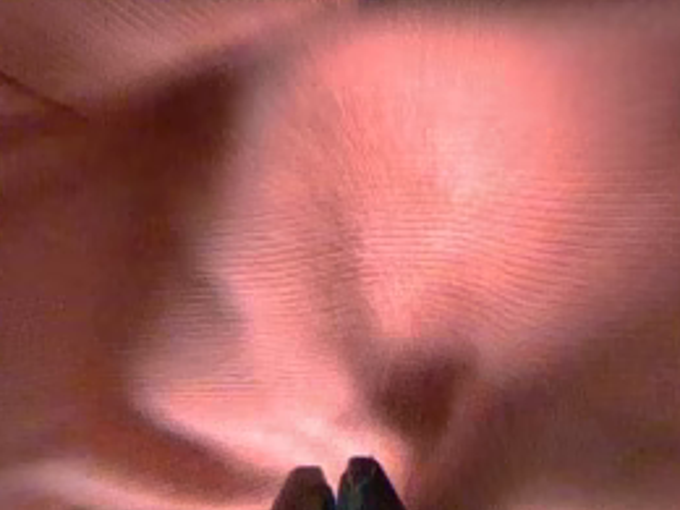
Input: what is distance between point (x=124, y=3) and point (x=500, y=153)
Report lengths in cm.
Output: I get 6.0 cm.
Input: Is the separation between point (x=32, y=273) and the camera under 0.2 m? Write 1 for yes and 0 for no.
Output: 1
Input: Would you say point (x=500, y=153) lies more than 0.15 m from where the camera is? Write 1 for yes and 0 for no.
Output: 0
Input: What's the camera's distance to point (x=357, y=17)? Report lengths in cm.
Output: Close to 11.8 cm.
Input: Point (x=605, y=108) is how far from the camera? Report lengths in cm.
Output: Looks like 10.6 cm.
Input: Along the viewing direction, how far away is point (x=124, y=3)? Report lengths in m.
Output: It's roughly 0.125 m from the lens.
